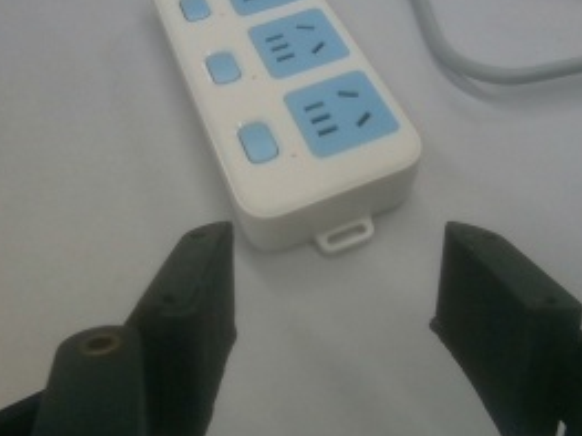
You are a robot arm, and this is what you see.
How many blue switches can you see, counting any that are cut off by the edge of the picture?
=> Three
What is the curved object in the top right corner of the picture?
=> A grey cable
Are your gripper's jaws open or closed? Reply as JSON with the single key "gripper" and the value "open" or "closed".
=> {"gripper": "open"}
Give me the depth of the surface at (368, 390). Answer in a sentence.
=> From where the picture was taken, the surface at (368, 390) is about 6.3 in away.
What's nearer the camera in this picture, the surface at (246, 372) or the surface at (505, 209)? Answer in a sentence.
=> Between the surface at (505, 209) and the surface at (246, 372), the nearer to the camera turns out to be the surface at (246, 372).
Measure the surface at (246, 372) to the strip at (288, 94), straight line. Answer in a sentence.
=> The direct distance between the surface at (246, 372) and the strip at (288, 94) works out to 4.1 in.
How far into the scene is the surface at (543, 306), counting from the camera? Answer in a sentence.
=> The z-distance from the camera to the surface at (543, 306) is 2.7 in.
